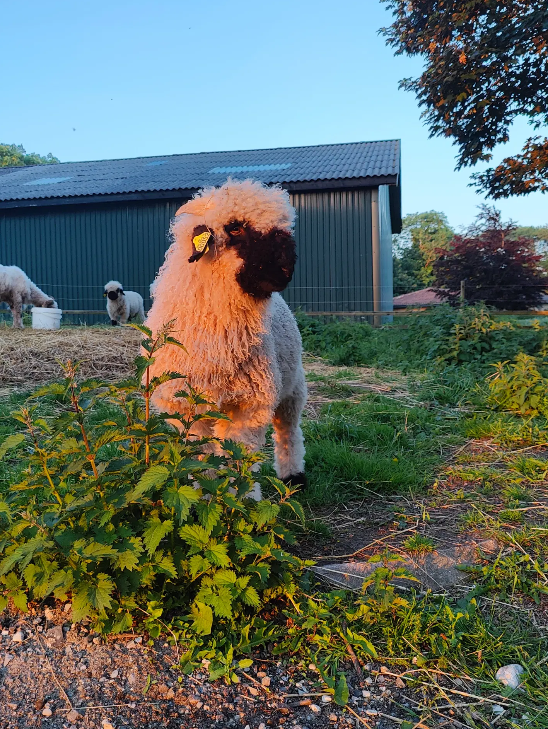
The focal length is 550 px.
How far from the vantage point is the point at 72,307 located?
1713cm

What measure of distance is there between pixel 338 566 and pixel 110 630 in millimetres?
1081

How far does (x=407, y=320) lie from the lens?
11337 mm

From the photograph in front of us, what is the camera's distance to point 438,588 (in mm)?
2394

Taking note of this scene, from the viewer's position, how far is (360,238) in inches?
609

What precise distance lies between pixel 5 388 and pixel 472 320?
5.98m

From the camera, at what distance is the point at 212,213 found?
9.19 feet

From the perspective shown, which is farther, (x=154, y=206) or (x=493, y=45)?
(x=154, y=206)

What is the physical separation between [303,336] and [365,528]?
775 cm

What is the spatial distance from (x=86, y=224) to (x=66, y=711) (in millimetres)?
17050

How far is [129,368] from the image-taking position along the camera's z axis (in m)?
7.22

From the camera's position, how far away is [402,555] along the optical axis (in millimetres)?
2614

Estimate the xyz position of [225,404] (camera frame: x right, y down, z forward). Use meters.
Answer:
(-0.25, 0.21, 2.88)

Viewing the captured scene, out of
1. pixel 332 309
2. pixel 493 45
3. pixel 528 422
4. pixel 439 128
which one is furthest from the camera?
pixel 332 309

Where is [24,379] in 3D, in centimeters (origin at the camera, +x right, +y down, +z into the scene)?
(-306, 19, 671)

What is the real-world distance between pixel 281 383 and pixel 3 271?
10.7 meters

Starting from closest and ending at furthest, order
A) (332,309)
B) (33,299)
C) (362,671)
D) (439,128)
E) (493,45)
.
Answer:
(362,671) → (493,45) → (439,128) → (33,299) → (332,309)

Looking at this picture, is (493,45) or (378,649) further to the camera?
(493,45)

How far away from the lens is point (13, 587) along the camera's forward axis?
1.95 metres

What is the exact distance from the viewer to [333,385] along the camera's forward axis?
6.51 m

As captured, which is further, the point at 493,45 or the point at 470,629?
the point at 493,45

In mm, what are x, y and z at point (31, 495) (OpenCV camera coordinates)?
(-945, 508, 2124)

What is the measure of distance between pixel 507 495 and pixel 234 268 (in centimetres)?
208
